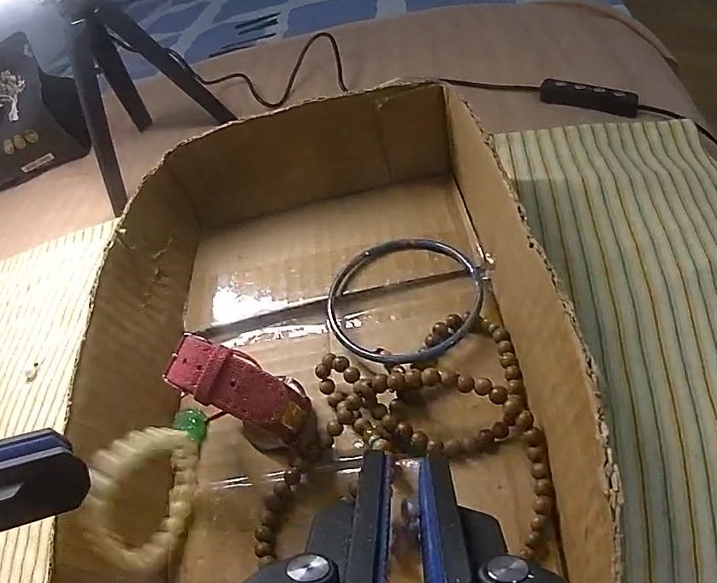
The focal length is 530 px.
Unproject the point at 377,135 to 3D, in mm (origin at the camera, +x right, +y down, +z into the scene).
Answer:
(10, -84, 276)

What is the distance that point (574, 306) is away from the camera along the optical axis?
22.4 cm

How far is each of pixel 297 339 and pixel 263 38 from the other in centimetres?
46.3

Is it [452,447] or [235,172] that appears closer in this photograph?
[452,447]

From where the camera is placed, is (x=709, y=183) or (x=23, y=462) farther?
(x=709, y=183)

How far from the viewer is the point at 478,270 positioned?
0.790 ft

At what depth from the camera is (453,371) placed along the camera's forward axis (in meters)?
0.209

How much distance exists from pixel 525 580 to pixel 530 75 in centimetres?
37.4

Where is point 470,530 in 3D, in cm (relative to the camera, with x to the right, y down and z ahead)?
(2.0, 4.4, 9.0)

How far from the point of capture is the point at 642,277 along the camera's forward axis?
8.71 inches

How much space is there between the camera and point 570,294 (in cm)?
22.8

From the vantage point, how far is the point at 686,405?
0.597 feet

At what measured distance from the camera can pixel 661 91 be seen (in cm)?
32.7

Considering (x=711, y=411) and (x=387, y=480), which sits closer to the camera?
(x=387, y=480)

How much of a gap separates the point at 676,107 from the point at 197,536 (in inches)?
15.54

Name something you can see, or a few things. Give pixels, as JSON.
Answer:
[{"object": "cream bead bracelet", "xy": [149, 495]}]

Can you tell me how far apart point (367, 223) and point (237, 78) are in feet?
0.938

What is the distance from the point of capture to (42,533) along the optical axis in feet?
0.705
